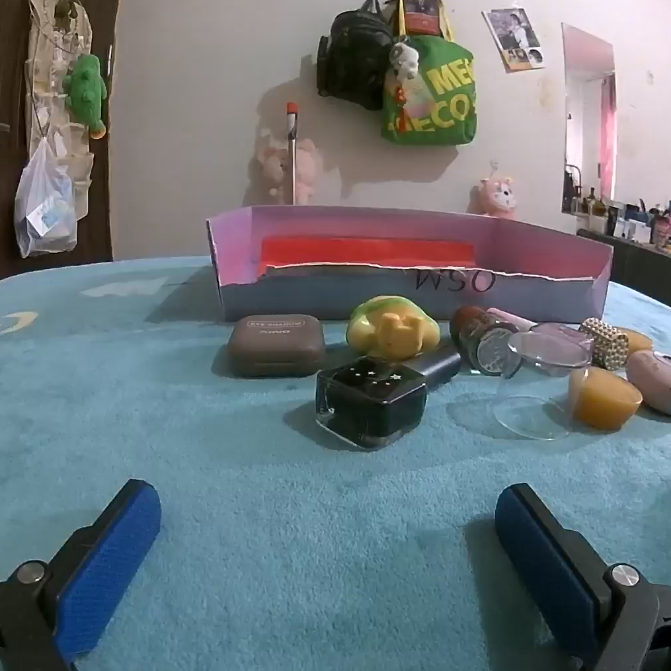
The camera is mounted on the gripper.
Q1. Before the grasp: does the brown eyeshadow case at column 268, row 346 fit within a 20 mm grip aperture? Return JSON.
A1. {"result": false}

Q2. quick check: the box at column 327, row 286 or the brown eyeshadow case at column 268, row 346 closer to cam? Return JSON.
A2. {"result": "brown eyeshadow case"}

